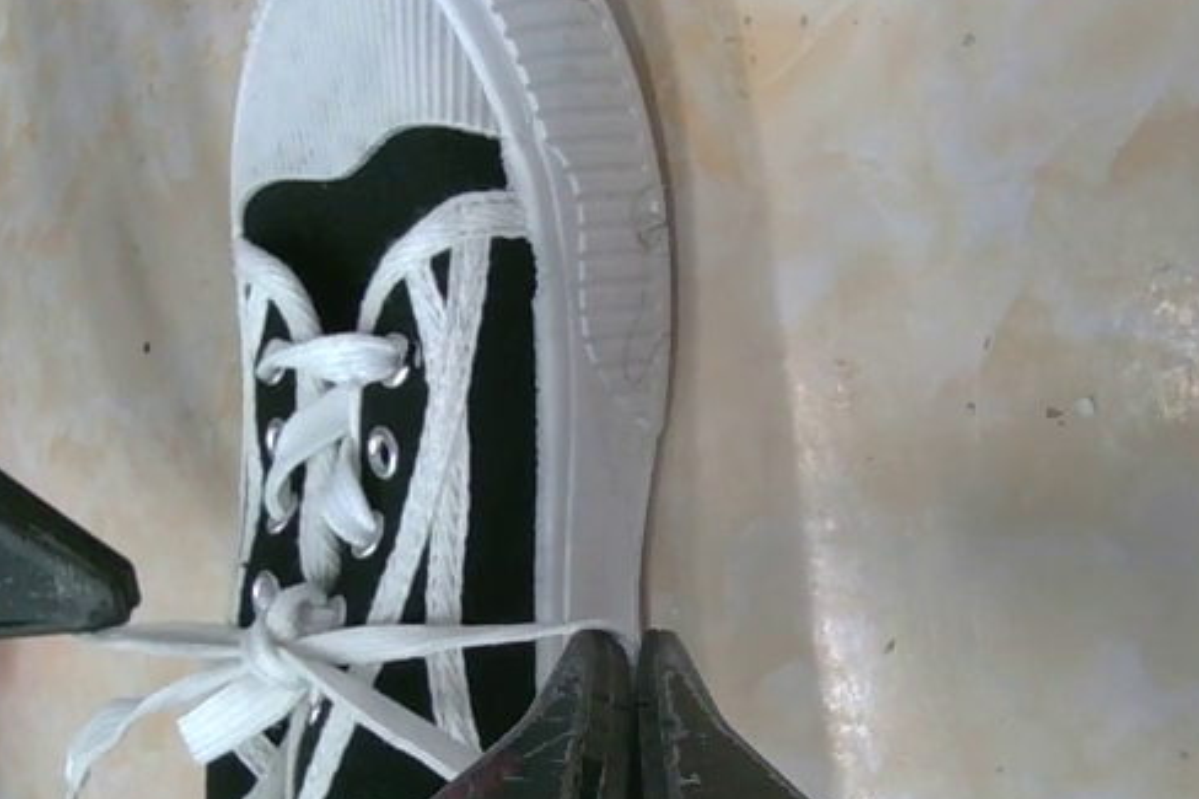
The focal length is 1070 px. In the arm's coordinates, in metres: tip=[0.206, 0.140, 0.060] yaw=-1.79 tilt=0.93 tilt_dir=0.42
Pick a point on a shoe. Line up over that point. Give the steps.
Shoe: pixel (448, 170)
Spot straight below the gripper: (817, 581)
Offset right in the picture ≈ -0.041 m
Offset up in the picture ≈ 0.069 m
Picture right, in the arm's axes = (cos(yaw), sin(yaw)) = (cos(-1.79), sin(-1.79)) = (-0.217, -0.976)
Picture up, in the arm's axes = (-sin(yaw), cos(yaw)) = (0.976, -0.217)
Move = offset right × picture right + offset up × picture up = -0.041 × (-0.217, -0.976) + 0.069 × (0.976, -0.217) = (0.076, 0.025) m
New position = tip + move = (0.206, 0.140) + (0.076, 0.025) = (0.282, 0.165) m
Distance to move = √(0.076² + 0.025²) = 0.080 m
Lined up before the move (within 0.02 m)? 0.080 ≥ 0.02, so no
